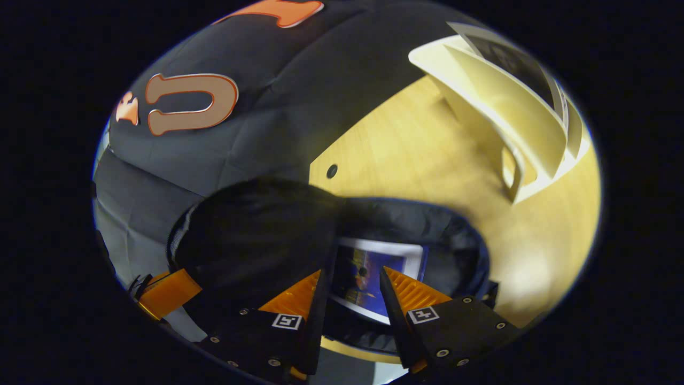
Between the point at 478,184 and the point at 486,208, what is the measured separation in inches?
1.84

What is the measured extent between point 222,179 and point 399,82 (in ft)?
2.27

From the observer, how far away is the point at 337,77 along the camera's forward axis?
0.34 m

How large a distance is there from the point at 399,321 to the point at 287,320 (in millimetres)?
56

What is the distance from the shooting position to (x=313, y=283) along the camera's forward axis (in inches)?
4.50

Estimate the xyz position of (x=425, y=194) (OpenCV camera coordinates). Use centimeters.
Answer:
(14.6, -0.5, 28.4)

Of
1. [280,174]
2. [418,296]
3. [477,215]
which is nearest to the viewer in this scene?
[418,296]

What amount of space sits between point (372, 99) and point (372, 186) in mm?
300

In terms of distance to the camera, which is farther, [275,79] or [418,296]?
[275,79]

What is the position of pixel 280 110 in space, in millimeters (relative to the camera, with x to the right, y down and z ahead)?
(-170, -264, 395)

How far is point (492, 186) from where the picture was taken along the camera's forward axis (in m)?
0.19

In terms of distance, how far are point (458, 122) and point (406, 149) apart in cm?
13.6

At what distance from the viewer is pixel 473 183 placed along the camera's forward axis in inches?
8.59

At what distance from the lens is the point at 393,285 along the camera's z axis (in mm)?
104

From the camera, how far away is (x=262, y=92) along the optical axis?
0.32 metres

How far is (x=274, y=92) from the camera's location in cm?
33.4

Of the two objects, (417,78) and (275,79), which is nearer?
(275,79)

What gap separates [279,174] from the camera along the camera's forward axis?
631 millimetres

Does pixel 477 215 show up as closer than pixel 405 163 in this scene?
Yes

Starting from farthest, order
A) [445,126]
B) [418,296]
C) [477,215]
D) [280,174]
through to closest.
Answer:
[280,174], [445,126], [477,215], [418,296]

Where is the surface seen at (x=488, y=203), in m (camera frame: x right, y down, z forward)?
(0.215, 0.011, 0.191)

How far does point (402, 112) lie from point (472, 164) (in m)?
0.25

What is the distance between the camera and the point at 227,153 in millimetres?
463
